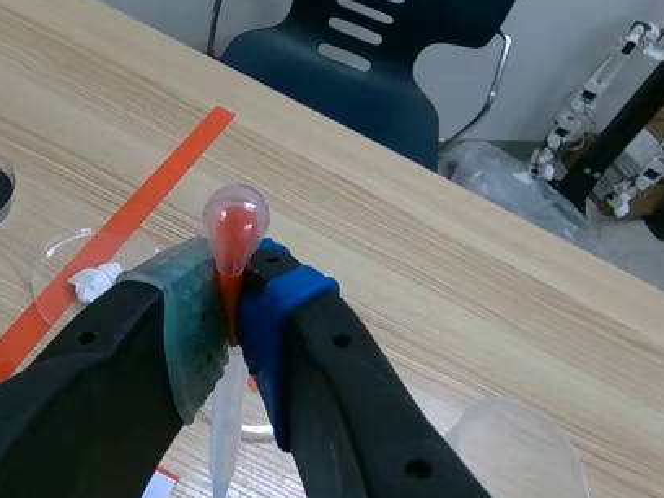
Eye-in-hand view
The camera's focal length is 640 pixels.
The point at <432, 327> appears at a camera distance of 50.4 centimetres.
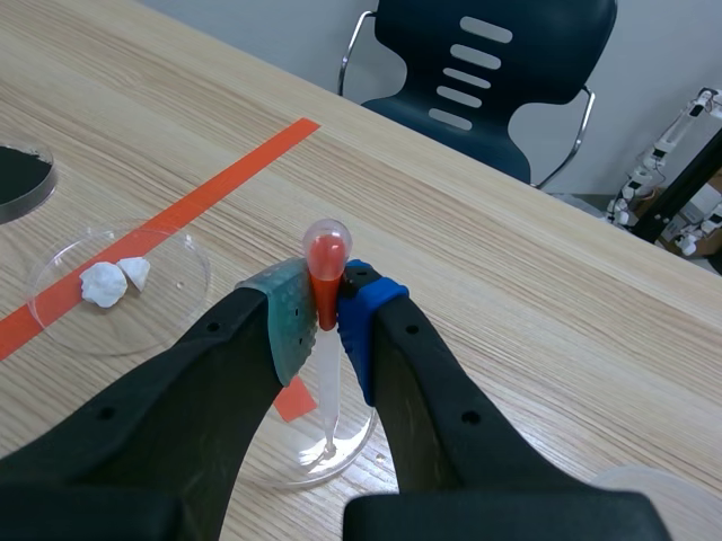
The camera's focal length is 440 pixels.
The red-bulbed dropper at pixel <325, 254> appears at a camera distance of 10.2 centimetres.
